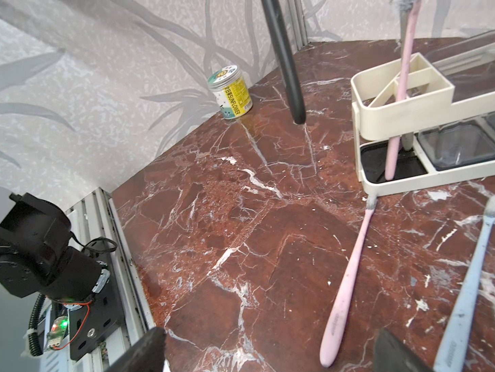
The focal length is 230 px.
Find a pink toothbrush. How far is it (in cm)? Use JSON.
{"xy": [334, 328], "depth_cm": 20.9}
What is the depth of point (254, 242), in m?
0.31
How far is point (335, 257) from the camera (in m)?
0.26
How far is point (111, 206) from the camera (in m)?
0.52
